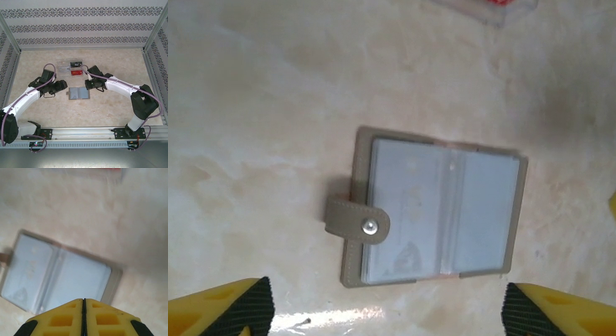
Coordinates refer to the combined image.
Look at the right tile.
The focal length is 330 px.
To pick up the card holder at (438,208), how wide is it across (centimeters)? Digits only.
10.5
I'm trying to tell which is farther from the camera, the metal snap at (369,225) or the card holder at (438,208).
card holder
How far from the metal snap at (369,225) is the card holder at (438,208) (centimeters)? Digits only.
6.6
